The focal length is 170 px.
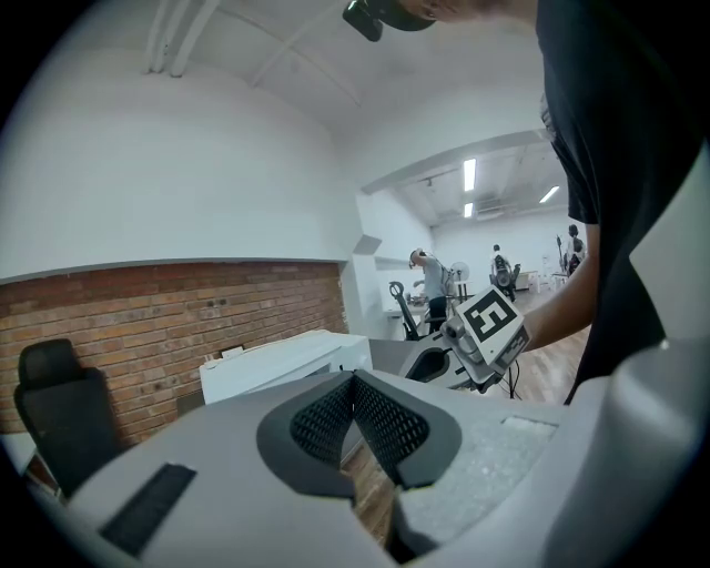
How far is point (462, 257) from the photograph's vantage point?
5.523 m

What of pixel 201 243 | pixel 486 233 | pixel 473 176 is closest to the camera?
pixel 201 243

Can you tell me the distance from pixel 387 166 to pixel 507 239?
6.049 m

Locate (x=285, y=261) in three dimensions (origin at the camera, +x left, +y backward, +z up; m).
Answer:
(0.500, -1.155, 0.167)

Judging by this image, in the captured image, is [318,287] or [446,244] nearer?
[318,287]

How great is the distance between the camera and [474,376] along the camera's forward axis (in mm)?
162

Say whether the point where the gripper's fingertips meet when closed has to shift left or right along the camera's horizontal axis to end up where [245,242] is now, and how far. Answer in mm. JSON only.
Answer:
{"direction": "left", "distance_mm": 611}

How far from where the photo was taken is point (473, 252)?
5289mm

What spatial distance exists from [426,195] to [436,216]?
191.6cm

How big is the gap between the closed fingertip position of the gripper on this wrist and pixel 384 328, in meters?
1.888

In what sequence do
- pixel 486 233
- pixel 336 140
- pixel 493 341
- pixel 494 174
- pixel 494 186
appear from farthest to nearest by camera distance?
pixel 486 233, pixel 494 186, pixel 494 174, pixel 336 140, pixel 493 341

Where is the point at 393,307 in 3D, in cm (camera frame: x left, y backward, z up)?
(-52.3, -221.9, -32.1)

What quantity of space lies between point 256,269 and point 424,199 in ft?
15.665

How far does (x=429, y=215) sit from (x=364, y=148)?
4.770 m

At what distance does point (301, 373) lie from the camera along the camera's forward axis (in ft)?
1.233

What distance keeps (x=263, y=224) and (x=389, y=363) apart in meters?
1.076

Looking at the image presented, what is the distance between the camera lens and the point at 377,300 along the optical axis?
183.8 centimetres

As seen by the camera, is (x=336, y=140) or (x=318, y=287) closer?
(x=318, y=287)

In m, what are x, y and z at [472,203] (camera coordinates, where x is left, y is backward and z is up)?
(-3.511, -4.116, 2.421)

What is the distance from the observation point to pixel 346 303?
165.5 cm

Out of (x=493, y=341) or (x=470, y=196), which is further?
(x=470, y=196)

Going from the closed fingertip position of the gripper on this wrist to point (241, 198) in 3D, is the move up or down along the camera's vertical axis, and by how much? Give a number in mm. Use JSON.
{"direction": "up", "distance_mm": 557}

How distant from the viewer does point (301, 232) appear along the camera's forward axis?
1.161m

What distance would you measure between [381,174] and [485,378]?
1.736 m

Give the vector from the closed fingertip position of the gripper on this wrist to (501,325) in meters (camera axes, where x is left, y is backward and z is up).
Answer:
(-0.152, -0.034, 0.008)

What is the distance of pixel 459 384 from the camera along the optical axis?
0.170 meters

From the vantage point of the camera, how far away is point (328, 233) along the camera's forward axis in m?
1.409
